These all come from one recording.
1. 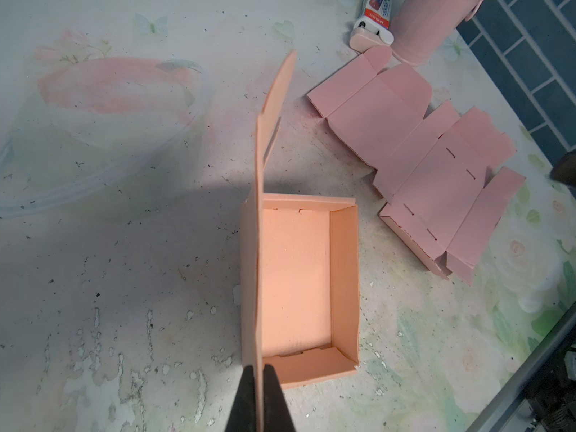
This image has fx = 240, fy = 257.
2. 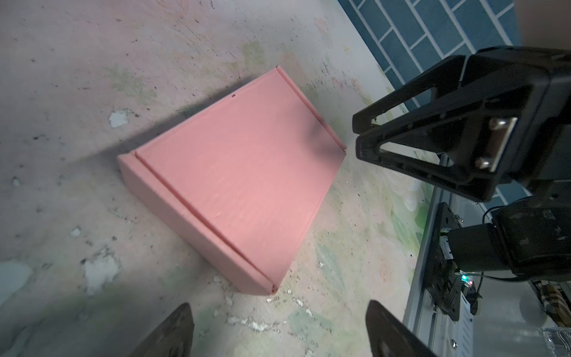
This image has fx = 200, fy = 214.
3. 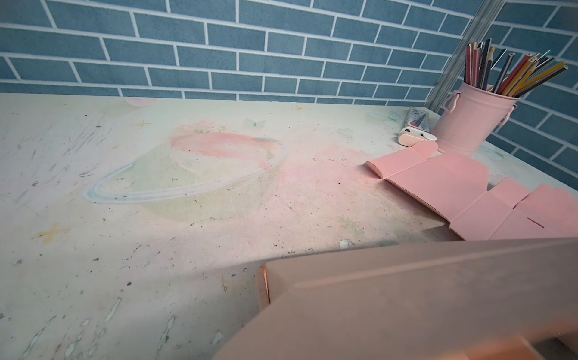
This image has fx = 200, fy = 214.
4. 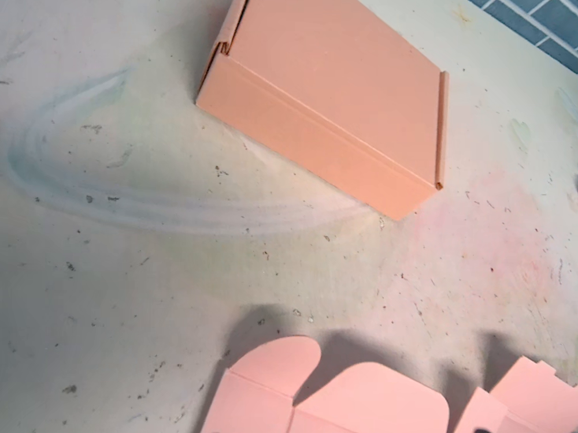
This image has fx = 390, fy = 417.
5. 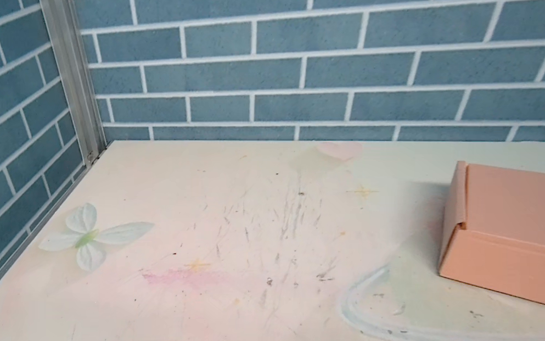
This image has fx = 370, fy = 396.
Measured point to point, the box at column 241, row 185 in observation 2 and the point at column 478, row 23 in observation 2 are 59.9 centimeters apart.
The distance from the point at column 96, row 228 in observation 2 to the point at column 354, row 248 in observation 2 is 22.4 centimeters.
